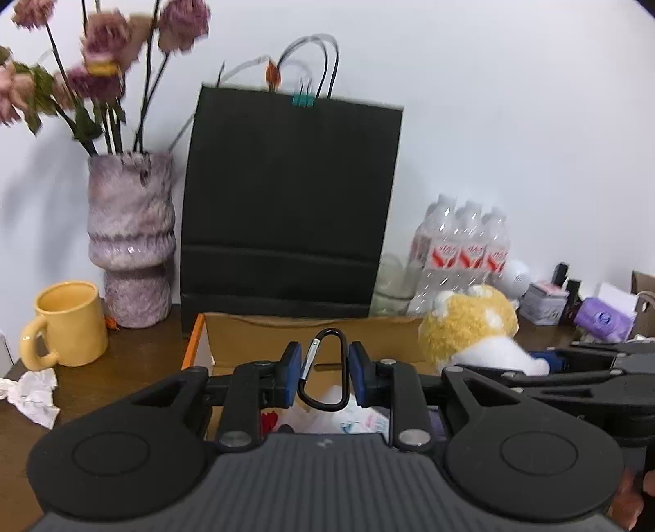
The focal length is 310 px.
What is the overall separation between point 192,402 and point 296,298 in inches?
12.88

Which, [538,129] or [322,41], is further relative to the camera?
[538,129]

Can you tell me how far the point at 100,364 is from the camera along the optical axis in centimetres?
28.9

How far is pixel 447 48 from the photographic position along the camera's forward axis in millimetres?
409

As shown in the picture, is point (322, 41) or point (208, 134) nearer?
point (208, 134)

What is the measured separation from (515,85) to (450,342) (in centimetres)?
59.5

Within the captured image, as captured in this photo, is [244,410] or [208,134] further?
[208,134]

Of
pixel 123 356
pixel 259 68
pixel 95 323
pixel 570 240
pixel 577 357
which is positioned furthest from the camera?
pixel 570 240

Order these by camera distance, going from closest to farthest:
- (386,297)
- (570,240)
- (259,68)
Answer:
1. (259,68)
2. (386,297)
3. (570,240)

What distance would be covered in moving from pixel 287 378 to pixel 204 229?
29.7 centimetres

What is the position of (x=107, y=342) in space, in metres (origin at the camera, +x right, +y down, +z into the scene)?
(-0.288, 0.089, 0.321)

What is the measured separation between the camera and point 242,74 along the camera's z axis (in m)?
0.374

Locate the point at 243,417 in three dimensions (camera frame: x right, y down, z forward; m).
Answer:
(-0.020, 0.035, 0.067)

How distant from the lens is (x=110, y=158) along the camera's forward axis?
278mm

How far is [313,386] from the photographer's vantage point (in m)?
0.337

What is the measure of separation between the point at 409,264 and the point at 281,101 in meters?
0.346

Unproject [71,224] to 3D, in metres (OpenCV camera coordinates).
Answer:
(-0.451, -0.090, 0.399)

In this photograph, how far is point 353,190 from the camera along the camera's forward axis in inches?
14.26

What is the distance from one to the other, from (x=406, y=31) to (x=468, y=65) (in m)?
0.136

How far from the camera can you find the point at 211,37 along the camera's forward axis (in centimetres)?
34.6

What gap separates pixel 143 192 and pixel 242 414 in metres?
0.346

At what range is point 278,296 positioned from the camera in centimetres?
39.7

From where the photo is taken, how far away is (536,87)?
455mm
